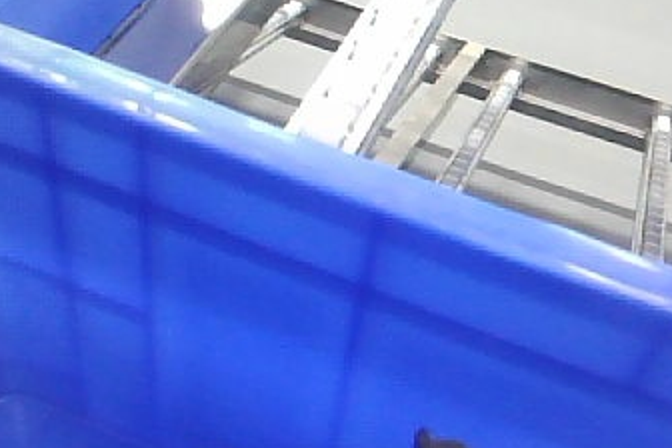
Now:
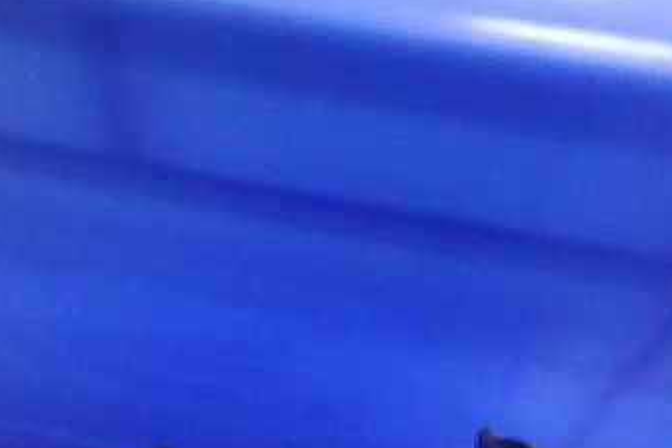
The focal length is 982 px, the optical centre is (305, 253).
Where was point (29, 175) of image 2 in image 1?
[556, 385]
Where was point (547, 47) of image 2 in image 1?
out of view
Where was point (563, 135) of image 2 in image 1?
out of view
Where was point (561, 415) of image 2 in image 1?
out of view
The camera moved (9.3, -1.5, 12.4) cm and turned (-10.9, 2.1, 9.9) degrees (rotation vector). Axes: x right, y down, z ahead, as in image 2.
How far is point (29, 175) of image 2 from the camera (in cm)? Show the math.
In image 1: (556, 385)
Lens distortion: small
With the camera's turn undone = (556, 385) rotated by (10.9, -2.1, -9.9) degrees = (520, 156)
Parallax in x = 520 - 29 = 491 px
Pixels from centre = 520 - 305 = 215 px
Depth = (focal length * move right - pixels from centre * move ahead) / parallax = (982 * 9.3 - 215 * 12.4) / 491 = (9132.6 - 2666) / 491 = 6466.6 / 491 = 13.2 cm
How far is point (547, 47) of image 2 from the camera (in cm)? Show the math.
In image 1: out of view, so can't triangulate
Depth by eye ≈ 9.6 cm
